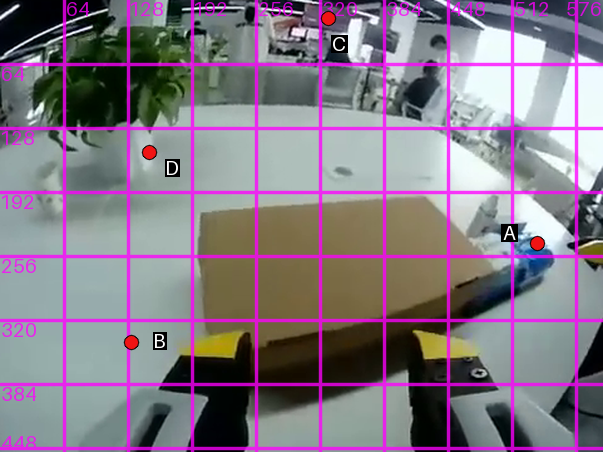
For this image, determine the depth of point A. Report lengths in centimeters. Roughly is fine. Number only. 34
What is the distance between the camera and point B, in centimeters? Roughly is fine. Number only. 22
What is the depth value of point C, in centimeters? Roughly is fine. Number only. 260
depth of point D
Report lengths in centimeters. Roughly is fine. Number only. 49
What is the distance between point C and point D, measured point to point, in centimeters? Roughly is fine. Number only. 330
